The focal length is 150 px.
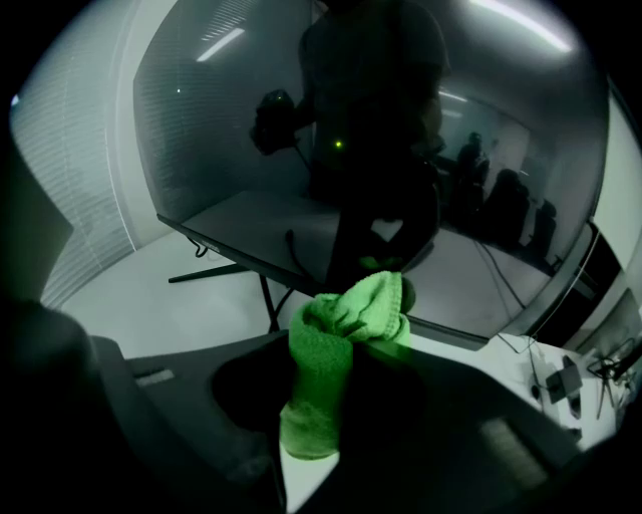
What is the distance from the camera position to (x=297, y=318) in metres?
0.085

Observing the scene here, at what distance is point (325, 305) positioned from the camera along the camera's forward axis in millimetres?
92

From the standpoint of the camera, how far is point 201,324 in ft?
0.609

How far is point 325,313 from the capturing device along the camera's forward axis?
0.089 meters

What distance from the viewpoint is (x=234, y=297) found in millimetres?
228

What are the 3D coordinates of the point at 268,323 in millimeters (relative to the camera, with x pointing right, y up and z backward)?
(-76, -97, -198)

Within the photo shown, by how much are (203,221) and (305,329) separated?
0.620 feet

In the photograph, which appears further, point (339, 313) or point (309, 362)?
point (339, 313)

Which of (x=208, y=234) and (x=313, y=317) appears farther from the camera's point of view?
(x=208, y=234)

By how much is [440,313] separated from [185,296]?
0.375 meters

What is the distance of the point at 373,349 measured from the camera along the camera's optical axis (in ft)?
0.219

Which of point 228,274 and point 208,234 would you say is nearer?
point 208,234

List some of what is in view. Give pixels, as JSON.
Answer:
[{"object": "screen", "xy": [330, 132]}, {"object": "bunched cloth", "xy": [341, 337]}]

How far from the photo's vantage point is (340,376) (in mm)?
66

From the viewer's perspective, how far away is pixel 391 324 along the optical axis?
0.087 meters

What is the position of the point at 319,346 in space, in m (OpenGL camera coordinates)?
(-0.001, -0.046, -0.069)

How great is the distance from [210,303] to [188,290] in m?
0.074

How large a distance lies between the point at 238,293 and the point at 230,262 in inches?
3.77
